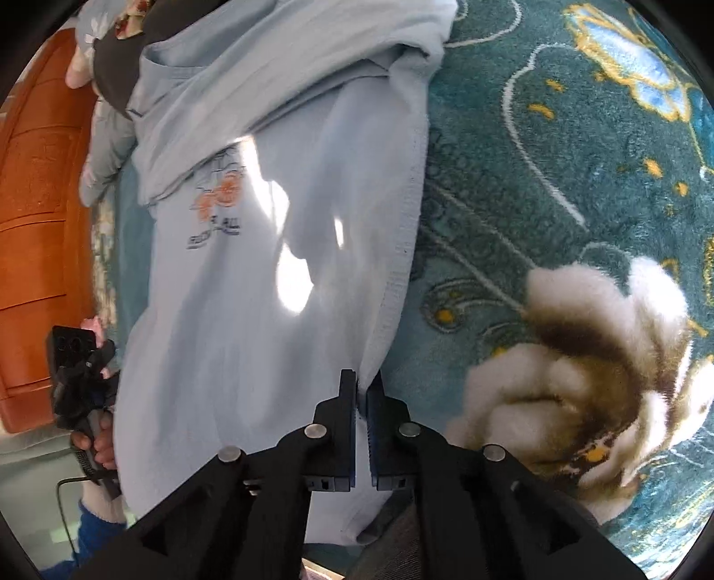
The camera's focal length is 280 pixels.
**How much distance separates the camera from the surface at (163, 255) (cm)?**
Roughly 23.8 cm

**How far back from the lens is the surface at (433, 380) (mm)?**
Roughly 118 mm

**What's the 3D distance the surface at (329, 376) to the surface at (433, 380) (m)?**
Roughly 0.056 m

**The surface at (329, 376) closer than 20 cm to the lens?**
Yep

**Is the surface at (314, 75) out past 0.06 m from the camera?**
Yep

